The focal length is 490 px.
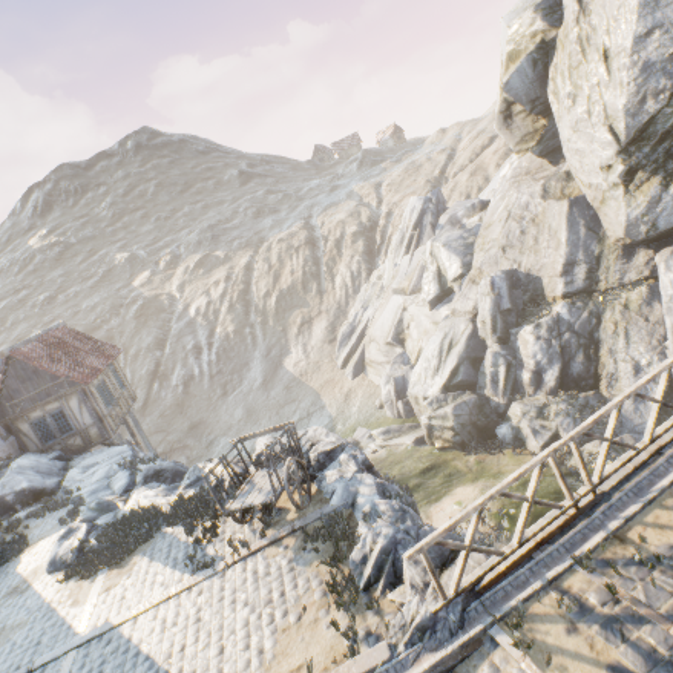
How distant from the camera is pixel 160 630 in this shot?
9.98 metres

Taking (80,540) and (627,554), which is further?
(80,540)

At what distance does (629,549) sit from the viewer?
7.31m

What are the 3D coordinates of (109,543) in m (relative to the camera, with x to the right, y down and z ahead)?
(-6.21, 5.58, 13.65)

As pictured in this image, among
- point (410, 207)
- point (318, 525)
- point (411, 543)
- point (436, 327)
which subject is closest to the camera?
point (411, 543)

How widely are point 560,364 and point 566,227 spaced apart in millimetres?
7120

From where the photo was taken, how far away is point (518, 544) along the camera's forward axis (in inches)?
308

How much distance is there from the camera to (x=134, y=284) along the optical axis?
240 feet

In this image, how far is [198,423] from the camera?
45680 mm

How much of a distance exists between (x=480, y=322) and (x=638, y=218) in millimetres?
10174

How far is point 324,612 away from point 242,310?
49.5 m

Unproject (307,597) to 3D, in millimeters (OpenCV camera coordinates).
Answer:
(-542, 4616, 9178)

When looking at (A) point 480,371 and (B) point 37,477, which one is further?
(A) point 480,371

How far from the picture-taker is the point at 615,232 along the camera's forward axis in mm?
23145

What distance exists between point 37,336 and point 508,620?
26336 millimetres

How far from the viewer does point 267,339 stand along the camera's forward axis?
170 ft

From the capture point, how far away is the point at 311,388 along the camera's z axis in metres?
43.3

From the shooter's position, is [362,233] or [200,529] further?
[362,233]

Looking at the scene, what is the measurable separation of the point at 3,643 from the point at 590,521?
13.1 meters

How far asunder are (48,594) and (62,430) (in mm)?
12437

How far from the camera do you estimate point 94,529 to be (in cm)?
1447

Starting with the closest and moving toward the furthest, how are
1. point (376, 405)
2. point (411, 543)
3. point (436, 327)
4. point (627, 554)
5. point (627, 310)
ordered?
1. point (627, 554)
2. point (411, 543)
3. point (627, 310)
4. point (436, 327)
5. point (376, 405)

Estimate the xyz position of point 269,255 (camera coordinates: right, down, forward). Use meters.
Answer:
(-8.89, -10.85, 63.11)
